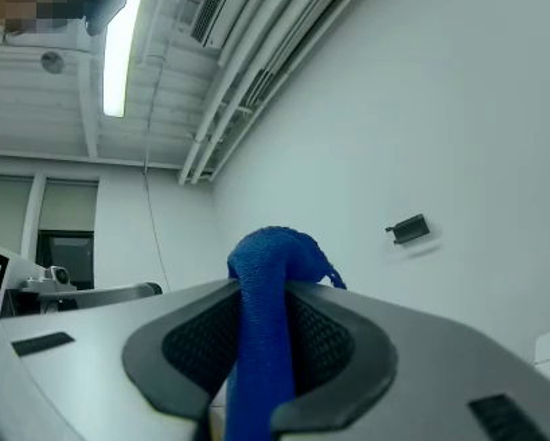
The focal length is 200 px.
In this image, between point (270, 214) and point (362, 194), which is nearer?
point (362, 194)

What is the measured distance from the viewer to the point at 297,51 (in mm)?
1311

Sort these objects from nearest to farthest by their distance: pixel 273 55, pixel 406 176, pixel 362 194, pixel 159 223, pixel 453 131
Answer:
1. pixel 453 131
2. pixel 406 176
3. pixel 362 194
4. pixel 273 55
5. pixel 159 223

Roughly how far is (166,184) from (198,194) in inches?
18.65

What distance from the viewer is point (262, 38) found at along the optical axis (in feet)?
3.793

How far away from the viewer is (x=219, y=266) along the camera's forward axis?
2583 millimetres

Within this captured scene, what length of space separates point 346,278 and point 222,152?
84.19 inches

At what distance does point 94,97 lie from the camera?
4.267 feet

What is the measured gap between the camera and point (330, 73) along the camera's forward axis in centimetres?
117.3

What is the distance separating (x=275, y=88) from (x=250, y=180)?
0.958m

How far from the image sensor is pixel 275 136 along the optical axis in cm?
173.0

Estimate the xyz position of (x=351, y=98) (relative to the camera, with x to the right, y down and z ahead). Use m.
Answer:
(0.494, -0.744, 1.082)

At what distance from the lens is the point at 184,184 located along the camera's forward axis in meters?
2.724

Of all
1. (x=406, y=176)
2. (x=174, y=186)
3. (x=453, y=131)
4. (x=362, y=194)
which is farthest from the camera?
(x=174, y=186)

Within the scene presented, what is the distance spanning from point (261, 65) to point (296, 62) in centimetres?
28.4

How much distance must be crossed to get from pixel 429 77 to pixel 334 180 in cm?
80.2

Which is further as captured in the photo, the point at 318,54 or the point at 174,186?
the point at 174,186

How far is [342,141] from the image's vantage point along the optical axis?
118.0 cm

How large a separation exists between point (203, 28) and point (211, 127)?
114.0cm

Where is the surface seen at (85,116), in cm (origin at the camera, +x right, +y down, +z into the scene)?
(-182.2, -90.4, 131.3)

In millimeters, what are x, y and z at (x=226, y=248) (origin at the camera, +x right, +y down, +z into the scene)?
(-627, 369, 2639)

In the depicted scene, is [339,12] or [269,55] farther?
[269,55]

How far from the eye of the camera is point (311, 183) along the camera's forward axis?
141.9cm
